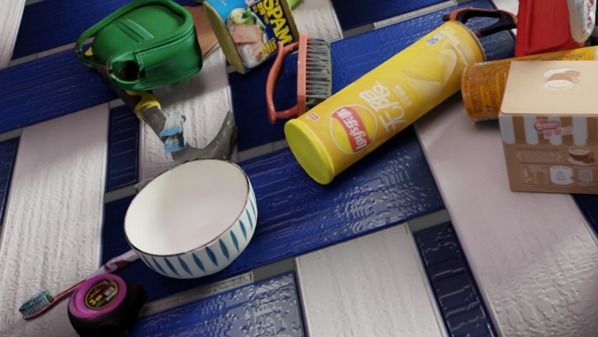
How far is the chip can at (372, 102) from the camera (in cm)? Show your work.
Opposite edges: (296, 159), (480, 42)
True size across the view ≈ 22.0 cm
Size in the image = √((480 - 296)² + (159 - 42)²) = 218 px
Focal length ≈ 830 px
Depth = focal length · true size / size in the image = 830 · 22.0 / 218 = 83.8 cm
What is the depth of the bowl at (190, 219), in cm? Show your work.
Opposite edges: (124, 219), (257, 219)
True size across the view ≈ 12.0 cm
Size in the image = 257 - 124 = 133 px
Depth = focal length · true size / size in the image = 830 · 12.0 / 133 = 74.9 cm
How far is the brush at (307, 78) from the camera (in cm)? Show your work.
Opposite edges: (300, 34), (300, 115)
True size across the view ≈ 8.8 cm
Size in the image = 115 - 34 = 81 px
Depth = focal length · true size / size in the image = 830 · 8.8 / 81 = 90.2 cm
